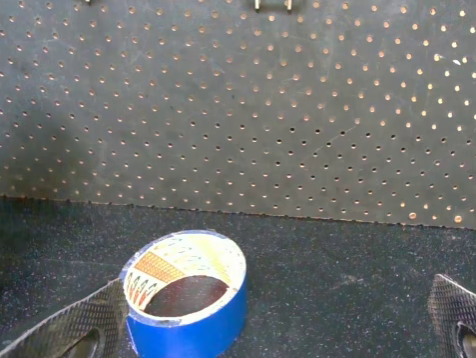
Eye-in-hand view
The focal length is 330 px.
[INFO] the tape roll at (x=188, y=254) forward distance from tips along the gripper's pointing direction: 13cm.
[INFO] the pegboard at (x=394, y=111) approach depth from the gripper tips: 24cm.
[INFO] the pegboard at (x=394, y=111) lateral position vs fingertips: 11cm right.
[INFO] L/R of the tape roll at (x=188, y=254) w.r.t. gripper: Left.
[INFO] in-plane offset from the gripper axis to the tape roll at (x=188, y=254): 8cm left; 11cm down.
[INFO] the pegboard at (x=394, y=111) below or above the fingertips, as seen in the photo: Above.
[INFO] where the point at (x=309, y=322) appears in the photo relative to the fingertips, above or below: Below.
